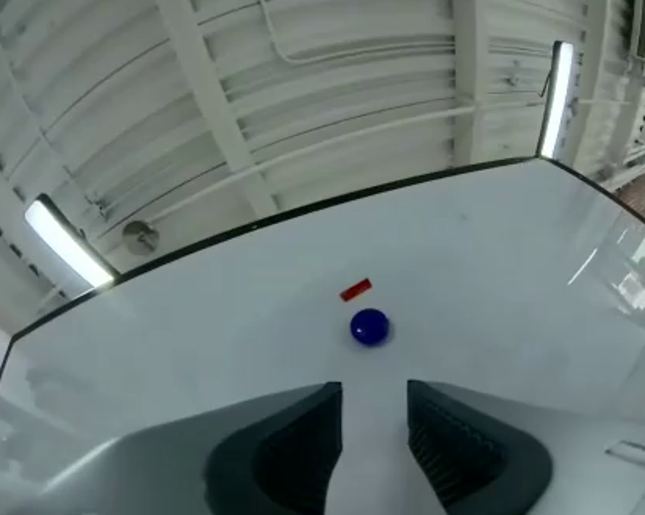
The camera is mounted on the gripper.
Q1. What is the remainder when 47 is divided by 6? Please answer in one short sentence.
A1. The remainder is 5.

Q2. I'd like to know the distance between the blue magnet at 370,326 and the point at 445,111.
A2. 58.4 inches

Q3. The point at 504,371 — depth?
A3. 4.7 inches

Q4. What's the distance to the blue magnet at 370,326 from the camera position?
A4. 6.5 inches

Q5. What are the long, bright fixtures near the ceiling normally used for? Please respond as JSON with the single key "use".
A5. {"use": "illuminating the room"}

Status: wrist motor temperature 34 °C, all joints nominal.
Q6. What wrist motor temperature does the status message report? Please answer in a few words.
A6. 34 °C

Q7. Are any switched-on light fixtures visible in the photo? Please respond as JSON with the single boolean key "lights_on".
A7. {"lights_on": true}

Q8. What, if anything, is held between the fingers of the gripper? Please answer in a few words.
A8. Nothing is held.

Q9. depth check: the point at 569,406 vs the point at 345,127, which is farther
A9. The point at 345,127

